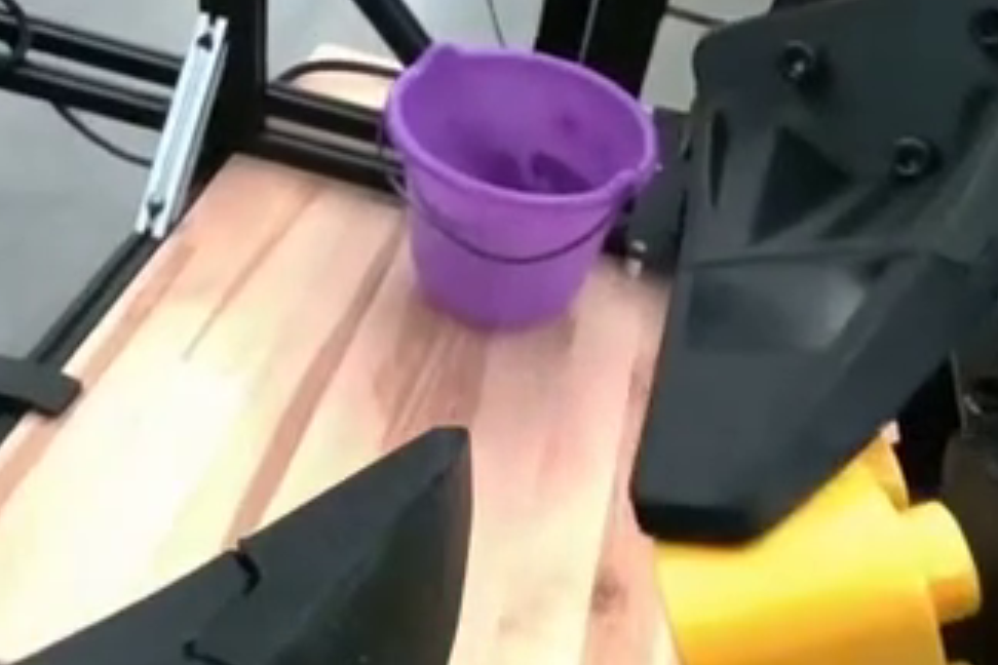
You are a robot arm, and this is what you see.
Measure the sideways offset of the yellow block at pixel [811, 608] from the jaws. Measure in m.
0.004 m right
If I'm looking through this camera, how far away is the yellow block at pixel [811, 608]?
Options: 0.154 m | 0.078 m | 0.039 m
0.078 m
